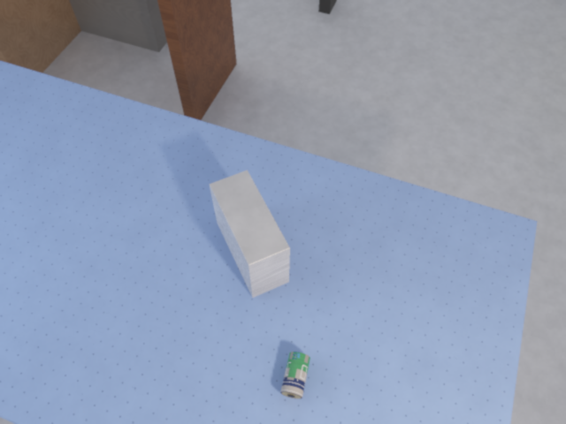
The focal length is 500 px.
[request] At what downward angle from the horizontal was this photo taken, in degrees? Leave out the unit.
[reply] 58
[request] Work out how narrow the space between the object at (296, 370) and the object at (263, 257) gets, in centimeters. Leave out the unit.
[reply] 11.4
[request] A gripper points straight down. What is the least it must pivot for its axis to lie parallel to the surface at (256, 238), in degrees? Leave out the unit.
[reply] 90
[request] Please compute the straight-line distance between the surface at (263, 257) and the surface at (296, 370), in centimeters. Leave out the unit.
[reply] 17.5
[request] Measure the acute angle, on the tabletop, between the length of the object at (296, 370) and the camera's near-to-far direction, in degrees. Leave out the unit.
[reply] 13
